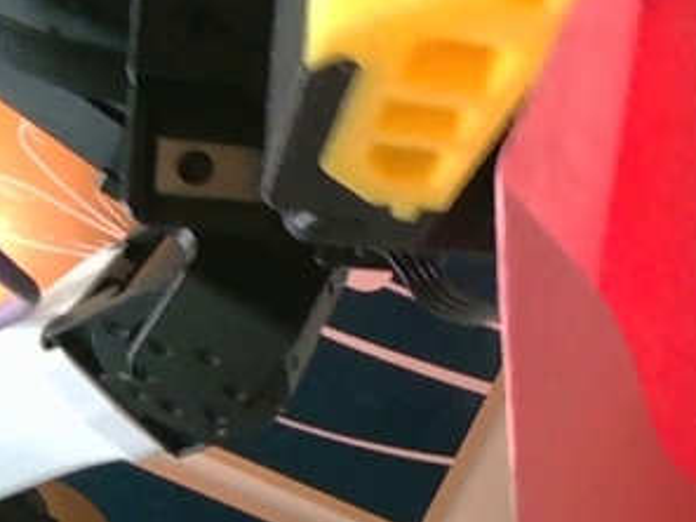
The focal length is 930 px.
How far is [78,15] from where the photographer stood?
0.739ft

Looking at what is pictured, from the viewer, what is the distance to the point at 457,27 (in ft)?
0.315

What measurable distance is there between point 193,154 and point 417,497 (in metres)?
0.671

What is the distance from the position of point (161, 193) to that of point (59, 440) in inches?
7.22

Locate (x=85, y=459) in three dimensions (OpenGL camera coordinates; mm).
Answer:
(-85, -66, -324)

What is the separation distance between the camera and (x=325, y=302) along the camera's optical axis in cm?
27.5

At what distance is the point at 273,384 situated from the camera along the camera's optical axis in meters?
0.269

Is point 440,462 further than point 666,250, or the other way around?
point 440,462

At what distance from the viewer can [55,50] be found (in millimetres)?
235

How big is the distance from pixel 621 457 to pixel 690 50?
0.036m

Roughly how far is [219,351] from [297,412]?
21.21 inches

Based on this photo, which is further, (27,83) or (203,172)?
(27,83)

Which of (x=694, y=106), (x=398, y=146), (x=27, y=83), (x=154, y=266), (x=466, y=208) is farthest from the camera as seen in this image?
(x=154, y=266)

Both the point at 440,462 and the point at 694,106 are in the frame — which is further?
the point at 440,462

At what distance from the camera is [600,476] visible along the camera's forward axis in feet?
0.261

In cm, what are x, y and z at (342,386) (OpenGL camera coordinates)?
(-0.3, -10.5, -78.4)

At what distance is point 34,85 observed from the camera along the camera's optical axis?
0.252m

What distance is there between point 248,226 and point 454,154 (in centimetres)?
6.0

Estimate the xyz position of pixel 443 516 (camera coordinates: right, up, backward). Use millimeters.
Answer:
(82, -220, -792)

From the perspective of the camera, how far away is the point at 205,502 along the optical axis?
80.8 cm

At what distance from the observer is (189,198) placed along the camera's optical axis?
6.45 inches

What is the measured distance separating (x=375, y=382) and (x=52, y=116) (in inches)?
21.73

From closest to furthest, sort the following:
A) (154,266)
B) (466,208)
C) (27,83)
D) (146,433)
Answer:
(466,208)
(27,83)
(154,266)
(146,433)
